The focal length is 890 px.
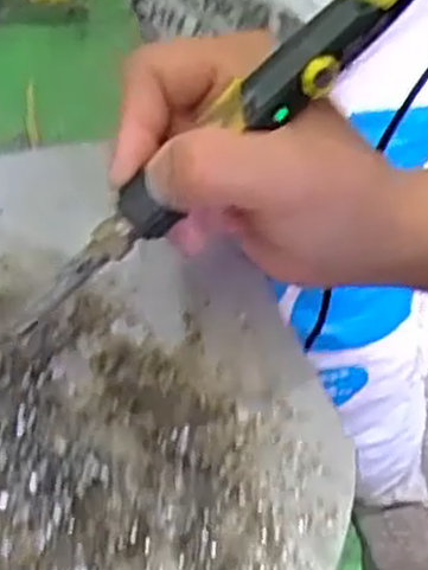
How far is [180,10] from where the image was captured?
25.93 inches

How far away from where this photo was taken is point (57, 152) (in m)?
0.390

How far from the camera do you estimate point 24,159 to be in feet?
1.271

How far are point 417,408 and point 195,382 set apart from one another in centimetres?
77.5

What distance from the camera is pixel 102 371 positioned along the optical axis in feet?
1.022

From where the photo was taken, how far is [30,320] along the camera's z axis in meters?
0.291

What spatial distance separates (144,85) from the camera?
0.284 meters

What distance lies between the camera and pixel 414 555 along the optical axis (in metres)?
1.058

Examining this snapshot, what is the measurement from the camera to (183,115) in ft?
0.983

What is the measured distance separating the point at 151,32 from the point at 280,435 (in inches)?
18.19

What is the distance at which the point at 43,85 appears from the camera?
45.8 cm

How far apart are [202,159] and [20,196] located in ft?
0.434

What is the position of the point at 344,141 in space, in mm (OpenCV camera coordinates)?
(42, -45, 292)

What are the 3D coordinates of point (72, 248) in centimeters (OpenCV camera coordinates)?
(-5.6, -1.4, 35.5)

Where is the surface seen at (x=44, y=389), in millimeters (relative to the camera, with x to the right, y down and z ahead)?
(-57, 36, 298)
